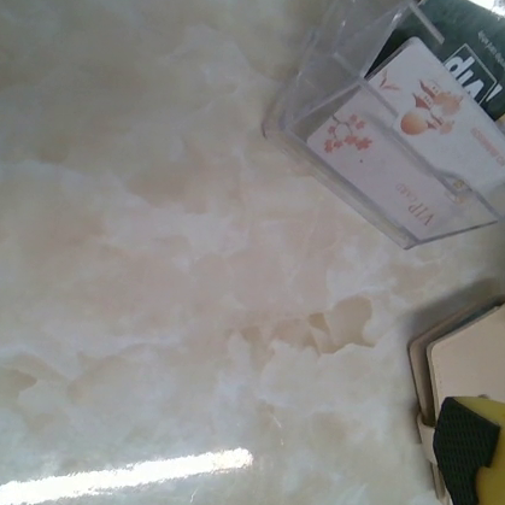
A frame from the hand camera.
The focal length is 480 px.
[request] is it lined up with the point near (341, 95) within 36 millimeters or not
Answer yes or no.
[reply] no
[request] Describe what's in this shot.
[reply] A glossy beige marble-look surface with a clear plastic holder of cards at the upper right, and a tan object partly behind a yellow and black gripper part at the lower right.
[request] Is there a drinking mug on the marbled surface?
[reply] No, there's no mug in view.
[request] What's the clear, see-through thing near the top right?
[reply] It's a clear plastic holder with cards in it.
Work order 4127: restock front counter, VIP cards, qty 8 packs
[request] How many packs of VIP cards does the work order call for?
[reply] 8 packs
